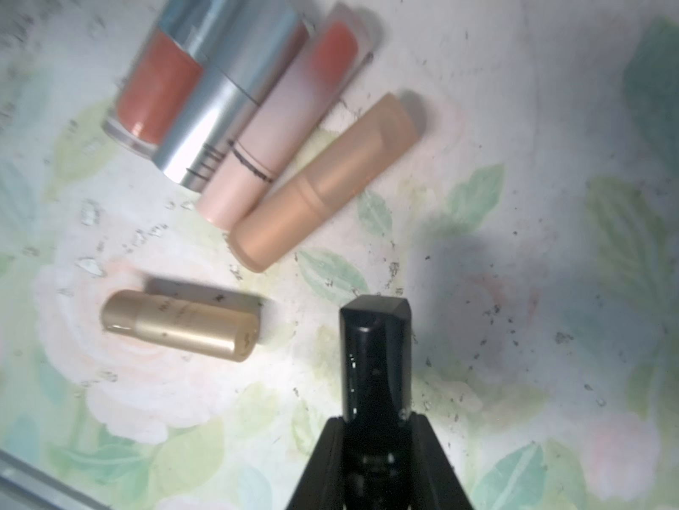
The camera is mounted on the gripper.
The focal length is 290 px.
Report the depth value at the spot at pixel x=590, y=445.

I'd estimate 11.3cm.

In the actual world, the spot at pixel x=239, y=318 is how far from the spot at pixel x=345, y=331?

roughly 7.3cm

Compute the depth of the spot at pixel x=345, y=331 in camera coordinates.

Close to 7.5cm.

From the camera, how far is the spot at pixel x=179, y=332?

Roughly 13.1cm from the viewpoint.

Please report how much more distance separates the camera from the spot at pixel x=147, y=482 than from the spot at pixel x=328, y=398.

Around 2.7cm deeper.

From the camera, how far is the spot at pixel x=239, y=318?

Its depth is about 13.1cm.

